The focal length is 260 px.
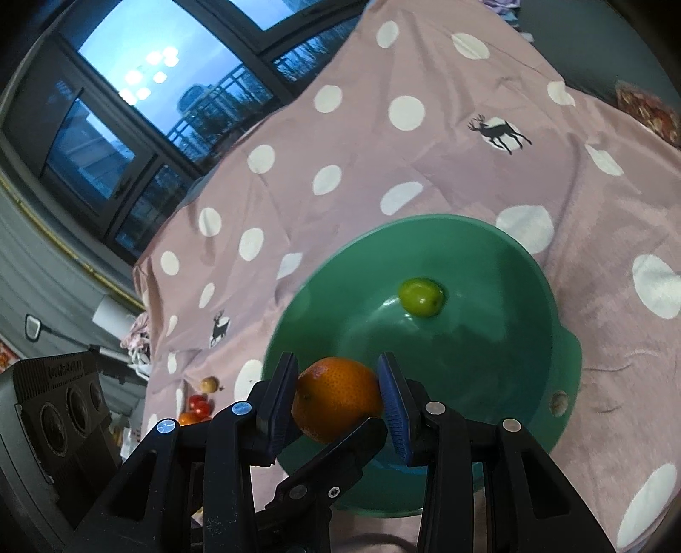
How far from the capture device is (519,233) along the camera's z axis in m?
0.210

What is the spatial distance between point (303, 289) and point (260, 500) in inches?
9.08

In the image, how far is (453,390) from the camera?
17.4 cm

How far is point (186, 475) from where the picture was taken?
5.5 cm

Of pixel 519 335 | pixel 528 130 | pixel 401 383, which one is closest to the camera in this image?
pixel 401 383

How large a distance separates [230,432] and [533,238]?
27.1cm

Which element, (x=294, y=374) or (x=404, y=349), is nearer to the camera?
(x=294, y=374)

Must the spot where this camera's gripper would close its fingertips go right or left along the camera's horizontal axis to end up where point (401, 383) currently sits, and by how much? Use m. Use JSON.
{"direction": "right", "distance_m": 0.022}

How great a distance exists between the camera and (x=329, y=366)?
11.5 cm

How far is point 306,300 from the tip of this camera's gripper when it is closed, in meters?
0.111

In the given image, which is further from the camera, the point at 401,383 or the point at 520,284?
the point at 520,284

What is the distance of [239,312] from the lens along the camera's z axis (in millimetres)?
438

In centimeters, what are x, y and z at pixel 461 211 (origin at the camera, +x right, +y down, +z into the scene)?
(13.9, -9.2, 26.6)

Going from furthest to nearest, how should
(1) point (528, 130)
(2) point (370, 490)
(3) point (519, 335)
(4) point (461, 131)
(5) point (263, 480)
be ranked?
(4) point (461, 131) → (1) point (528, 130) → (5) point (263, 480) → (3) point (519, 335) → (2) point (370, 490)

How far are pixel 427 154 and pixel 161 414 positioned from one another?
0.718 metres

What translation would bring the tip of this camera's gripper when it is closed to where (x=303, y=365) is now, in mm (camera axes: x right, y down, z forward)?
(-33, 28, 94)

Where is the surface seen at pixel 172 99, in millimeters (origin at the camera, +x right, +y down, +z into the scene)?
(-782, -899, 787)

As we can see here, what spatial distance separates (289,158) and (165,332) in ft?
2.008

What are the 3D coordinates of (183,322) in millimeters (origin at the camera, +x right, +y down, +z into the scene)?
(-413, 81, 606)

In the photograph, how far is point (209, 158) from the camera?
1.049 m

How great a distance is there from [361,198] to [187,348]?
0.468 meters

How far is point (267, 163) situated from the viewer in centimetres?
50.3

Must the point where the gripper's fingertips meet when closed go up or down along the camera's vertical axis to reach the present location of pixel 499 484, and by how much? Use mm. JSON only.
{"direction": "down", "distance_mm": 16}

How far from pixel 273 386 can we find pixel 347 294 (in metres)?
0.161

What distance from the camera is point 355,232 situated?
358mm

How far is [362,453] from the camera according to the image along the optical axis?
3.63 inches

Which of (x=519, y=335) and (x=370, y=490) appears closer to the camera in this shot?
(x=370, y=490)
